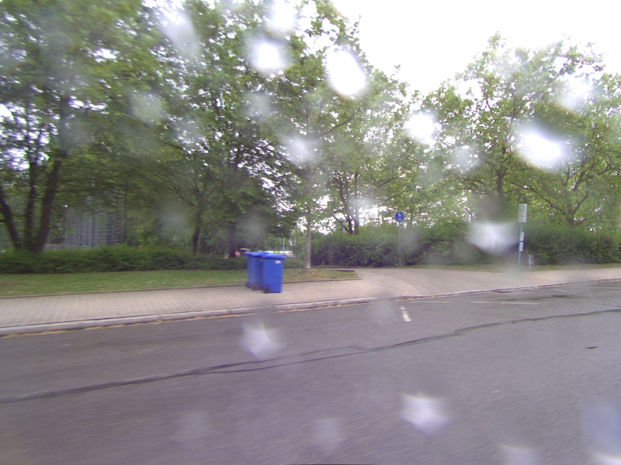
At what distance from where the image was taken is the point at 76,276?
38.3 ft

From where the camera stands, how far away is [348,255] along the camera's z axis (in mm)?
24484

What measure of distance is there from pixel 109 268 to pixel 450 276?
12451 millimetres

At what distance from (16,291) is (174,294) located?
3.59m

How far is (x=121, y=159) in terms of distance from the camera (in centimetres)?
1387

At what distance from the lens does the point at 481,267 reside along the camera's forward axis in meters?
17.6

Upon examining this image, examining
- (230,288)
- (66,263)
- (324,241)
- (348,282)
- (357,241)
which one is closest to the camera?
(230,288)

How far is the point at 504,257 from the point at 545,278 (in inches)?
305

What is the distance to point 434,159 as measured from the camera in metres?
19.2

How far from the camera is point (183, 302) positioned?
8.91 meters

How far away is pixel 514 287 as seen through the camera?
12485mm

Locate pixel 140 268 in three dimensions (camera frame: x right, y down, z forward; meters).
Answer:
(-6.03, 1.24, 14.02)

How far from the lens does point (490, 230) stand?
21.4 meters

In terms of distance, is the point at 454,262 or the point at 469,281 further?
the point at 454,262

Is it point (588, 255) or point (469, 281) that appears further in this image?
point (588, 255)

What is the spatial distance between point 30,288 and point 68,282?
952 millimetres

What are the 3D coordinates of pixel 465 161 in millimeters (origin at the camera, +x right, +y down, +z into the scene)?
(8049, -3572, 19381)

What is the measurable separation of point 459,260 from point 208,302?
15.7 m

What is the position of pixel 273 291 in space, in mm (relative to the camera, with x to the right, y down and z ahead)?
(-1016, 1582, 10633)

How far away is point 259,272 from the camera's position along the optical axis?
37.1ft

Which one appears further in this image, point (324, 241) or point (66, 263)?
point (324, 241)

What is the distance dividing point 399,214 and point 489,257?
224 inches

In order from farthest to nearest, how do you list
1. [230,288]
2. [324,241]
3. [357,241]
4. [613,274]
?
[324,241] → [357,241] → [613,274] → [230,288]
